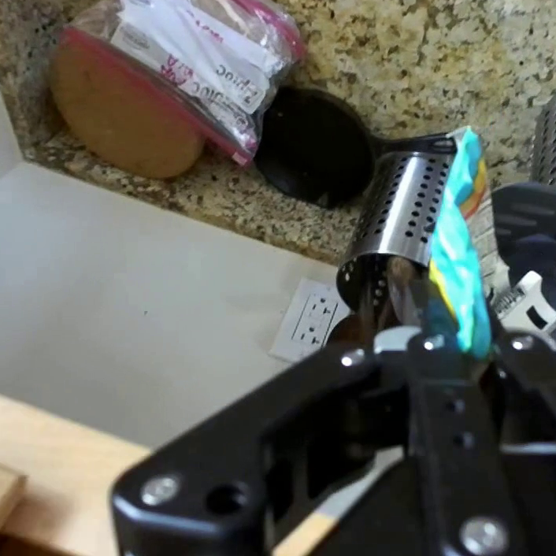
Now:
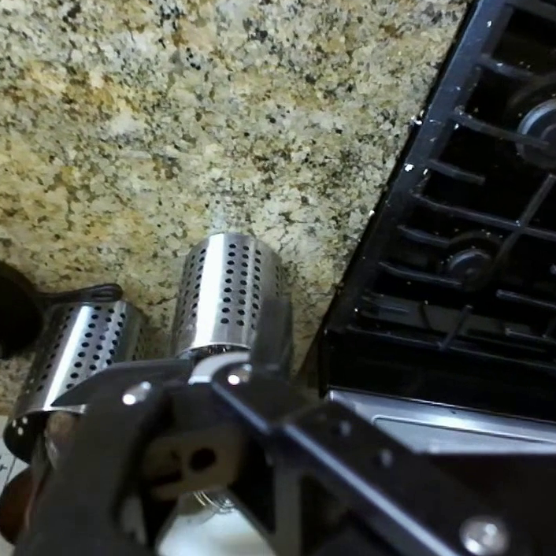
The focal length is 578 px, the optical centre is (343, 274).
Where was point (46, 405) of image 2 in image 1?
[382, 249]
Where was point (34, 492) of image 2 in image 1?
[366, 337]
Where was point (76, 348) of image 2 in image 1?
[412, 197]
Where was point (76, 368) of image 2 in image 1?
[413, 217]
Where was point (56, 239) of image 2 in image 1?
[402, 75]
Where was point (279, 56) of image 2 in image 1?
out of view
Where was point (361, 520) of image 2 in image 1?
on the gripper
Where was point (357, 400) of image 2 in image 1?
out of view
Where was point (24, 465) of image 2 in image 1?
[348, 312]
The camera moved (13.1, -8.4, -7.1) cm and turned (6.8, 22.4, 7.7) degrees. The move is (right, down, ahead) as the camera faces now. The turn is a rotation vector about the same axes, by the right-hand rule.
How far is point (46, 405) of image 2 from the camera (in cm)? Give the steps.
In image 1: (382, 249)
Lens distortion: small
Corrected for the turn = (382, 249) rotated by (-6.8, -22.4, -7.7) degrees = (150, 330)
Shift in x = 150 - 46 = 104 px
Pixels from centre = 150 - 343 = -193 px
Depth = (focal length * move right - pixels from centre * move ahead) / shift = (578 * 13.1 - (-193) * (-7.1)) / 104 = (7571.8 - 1370.3) / 104 = 6201.5 / 104 = 59.6 cm
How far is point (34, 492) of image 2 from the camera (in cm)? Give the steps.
In image 1: (366, 337)
Lens distortion: small
Corrected for the turn = (366, 337) rotated by (-6.8, -22.4, -7.7) degrees = (144, 427)
Shift in x = 144 - 34 = 110 px
Pixels from centre = 144 - 343 = -199 px
Depth = (focal length * move right - pixels from centre * move ahead) / shift = (578 * 13.1 - (-199) * (-7.1)) / 110 = (7571.8 - 1412.9) / 110 = 6158.9 / 110 = 56.0 cm
